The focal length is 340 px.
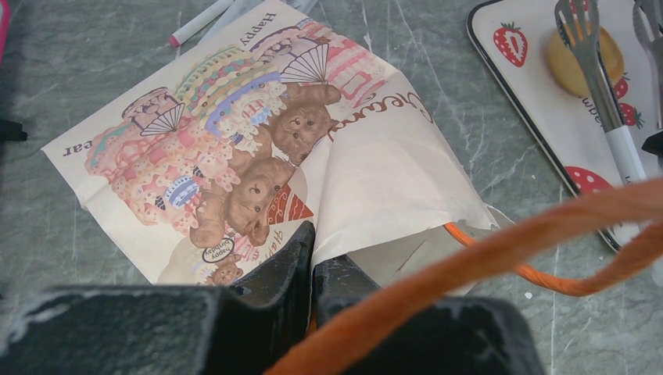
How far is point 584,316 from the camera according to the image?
336 mm

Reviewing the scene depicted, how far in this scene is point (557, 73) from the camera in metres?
0.41

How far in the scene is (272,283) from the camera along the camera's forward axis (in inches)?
3.28

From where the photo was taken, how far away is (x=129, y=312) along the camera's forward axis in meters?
0.03

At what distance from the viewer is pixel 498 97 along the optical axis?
1.333 feet

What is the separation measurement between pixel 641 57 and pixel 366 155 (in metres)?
0.52

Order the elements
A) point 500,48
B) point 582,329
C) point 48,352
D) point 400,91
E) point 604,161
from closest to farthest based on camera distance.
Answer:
1. point 48,352
2. point 400,91
3. point 582,329
4. point 604,161
5. point 500,48

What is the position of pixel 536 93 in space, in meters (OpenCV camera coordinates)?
(0.253, -0.118, 0.409)

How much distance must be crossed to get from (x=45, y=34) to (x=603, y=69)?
1.874 feet

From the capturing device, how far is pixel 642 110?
41.9 cm

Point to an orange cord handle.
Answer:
(500,246)

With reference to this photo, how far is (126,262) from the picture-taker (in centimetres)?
30.7

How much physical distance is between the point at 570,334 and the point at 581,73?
287 millimetres

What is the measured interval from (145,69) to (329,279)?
0.38 metres

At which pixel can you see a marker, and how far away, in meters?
(199, 23), 0.386 meters

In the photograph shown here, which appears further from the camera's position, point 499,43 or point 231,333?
point 499,43

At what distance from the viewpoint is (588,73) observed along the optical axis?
0.31 m

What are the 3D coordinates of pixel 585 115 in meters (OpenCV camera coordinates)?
(0.311, -0.091, 0.407)

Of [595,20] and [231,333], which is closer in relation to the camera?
[231,333]
